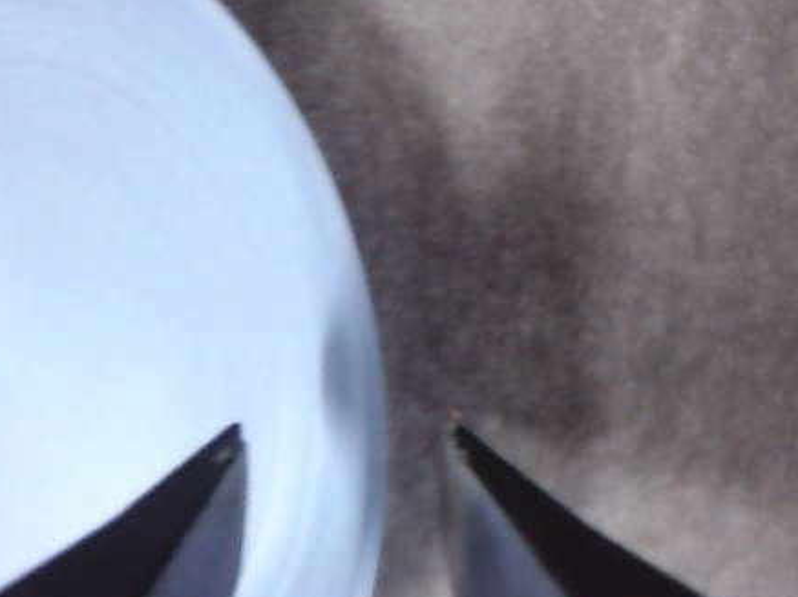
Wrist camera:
> How should I move — left/right, up/down — so the gripper aims at the plate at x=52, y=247? Roughly is fine.
0.06 meters to the left, then 0.02 meters up
> How much farther forward along the gripper's pointing direction is the plate than the fingertips? Roughly is fine.
0.05 meters
